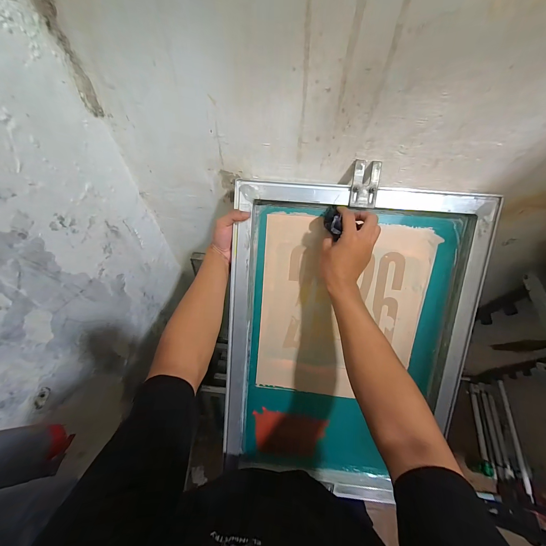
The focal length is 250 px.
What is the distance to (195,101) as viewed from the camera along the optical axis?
15.58 inches

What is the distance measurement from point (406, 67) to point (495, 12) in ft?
0.290

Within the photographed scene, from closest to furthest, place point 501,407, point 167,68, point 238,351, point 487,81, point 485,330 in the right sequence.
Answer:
point 487,81, point 167,68, point 238,351, point 485,330, point 501,407

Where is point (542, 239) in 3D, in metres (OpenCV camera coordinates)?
(0.564, -0.070, 0.523)

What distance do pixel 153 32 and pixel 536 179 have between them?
0.643 m

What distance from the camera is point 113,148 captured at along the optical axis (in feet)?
1.543

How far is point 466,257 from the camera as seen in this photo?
46.2 cm

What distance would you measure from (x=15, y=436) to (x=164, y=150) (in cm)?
49.8

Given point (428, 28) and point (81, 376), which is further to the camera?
point (81, 376)

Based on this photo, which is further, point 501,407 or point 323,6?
point 501,407

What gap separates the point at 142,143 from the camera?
1.545 ft

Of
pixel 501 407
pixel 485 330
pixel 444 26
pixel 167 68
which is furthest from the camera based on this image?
pixel 501 407

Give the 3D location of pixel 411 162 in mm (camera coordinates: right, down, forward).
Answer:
(235, -188, 425)

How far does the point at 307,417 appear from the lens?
22.29 inches

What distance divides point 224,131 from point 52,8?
0.824ft

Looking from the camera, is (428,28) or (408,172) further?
(408,172)

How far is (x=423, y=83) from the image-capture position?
1.087 feet

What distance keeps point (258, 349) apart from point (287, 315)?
0.332 ft

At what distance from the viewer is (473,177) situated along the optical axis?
1.438ft

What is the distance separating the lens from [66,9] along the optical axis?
1.060 ft

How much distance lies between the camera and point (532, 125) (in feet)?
1.182

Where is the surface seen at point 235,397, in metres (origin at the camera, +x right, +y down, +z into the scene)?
(-0.083, 0.273, 0.550)

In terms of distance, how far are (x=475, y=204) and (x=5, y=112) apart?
2.241 ft
